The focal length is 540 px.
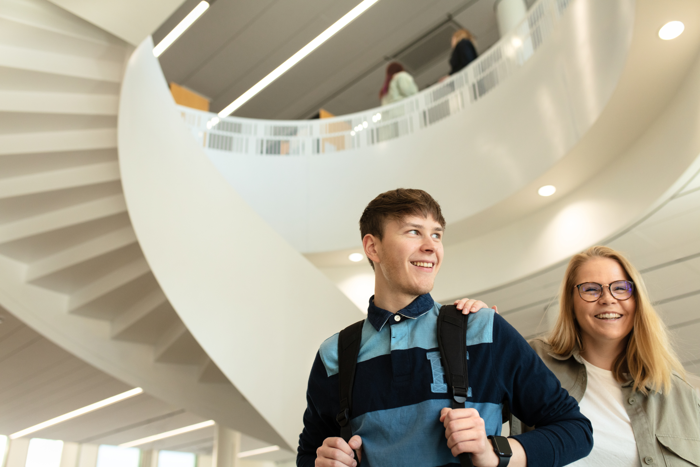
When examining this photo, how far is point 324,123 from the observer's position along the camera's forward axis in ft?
26.8

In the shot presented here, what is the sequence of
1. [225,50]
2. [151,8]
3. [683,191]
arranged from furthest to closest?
1. [225,50]
2. [683,191]
3. [151,8]

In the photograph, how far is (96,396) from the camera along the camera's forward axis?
7.57 m

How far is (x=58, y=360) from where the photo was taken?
6328 millimetres

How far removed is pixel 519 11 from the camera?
27.1 feet

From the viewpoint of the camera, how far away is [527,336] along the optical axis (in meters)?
7.25

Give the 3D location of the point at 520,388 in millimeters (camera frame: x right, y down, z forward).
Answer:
(411, 373, 1310)

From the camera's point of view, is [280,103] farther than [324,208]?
Yes

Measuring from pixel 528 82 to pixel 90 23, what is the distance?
4395mm

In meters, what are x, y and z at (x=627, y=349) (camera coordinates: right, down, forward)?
(0.92, 0.39, 1.81)

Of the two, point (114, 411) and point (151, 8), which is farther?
point (114, 411)

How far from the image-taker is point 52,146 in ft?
13.5

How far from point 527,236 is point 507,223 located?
34 centimetres

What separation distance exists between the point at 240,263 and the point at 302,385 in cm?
127

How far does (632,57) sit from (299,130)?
5065 millimetres

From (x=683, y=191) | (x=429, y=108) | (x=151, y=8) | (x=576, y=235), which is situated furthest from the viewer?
(x=429, y=108)

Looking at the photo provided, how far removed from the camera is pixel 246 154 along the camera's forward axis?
26.4 feet

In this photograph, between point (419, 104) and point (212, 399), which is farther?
point (419, 104)

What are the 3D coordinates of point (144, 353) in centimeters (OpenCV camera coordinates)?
(-217, 126, 573)

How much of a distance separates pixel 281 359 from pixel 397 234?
3816mm

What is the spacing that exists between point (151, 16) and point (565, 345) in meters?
3.01

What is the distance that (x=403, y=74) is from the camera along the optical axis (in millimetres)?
8039

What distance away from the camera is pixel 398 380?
129cm
